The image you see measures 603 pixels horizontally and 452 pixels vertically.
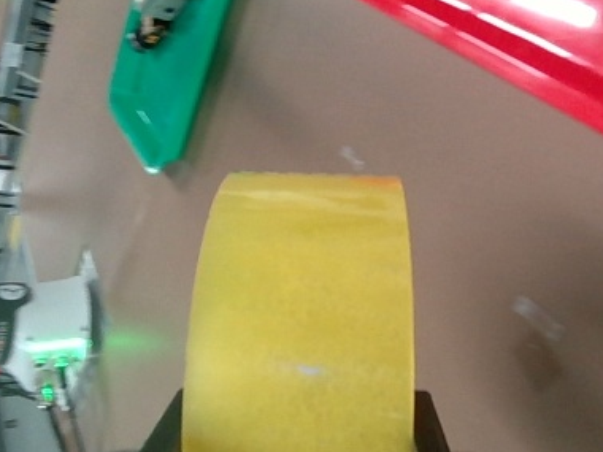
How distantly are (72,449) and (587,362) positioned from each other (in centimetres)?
97.1

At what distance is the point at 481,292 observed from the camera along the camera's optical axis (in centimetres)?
38.8

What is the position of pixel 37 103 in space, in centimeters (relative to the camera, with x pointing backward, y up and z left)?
(-151.0, 29.5, 63.2)

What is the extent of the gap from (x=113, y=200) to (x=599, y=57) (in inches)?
31.97

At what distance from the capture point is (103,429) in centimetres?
95.1

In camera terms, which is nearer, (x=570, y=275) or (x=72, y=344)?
(x=570, y=275)

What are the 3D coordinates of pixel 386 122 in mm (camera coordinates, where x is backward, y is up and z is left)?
(-474, 81, -67)

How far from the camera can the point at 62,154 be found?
4.182ft

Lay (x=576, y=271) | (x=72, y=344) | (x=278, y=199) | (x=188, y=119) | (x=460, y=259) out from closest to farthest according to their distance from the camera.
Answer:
(x=278, y=199) → (x=576, y=271) → (x=460, y=259) → (x=188, y=119) → (x=72, y=344)

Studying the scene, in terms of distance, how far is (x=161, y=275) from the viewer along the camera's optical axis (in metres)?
0.814

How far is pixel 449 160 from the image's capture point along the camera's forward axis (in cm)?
41.7

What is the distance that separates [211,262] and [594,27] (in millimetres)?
280

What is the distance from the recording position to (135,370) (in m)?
0.861

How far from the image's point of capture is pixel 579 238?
333 mm

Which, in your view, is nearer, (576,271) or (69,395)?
(576,271)

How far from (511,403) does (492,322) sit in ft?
0.161

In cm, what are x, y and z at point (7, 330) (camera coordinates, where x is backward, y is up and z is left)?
(-94.8, -15.4, 43.5)

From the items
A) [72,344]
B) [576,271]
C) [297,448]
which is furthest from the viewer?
[72,344]

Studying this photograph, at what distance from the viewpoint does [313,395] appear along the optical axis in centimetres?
14.3

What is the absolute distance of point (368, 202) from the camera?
17.4 centimetres

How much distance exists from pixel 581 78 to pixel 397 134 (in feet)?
0.525

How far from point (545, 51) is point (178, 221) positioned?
532 mm
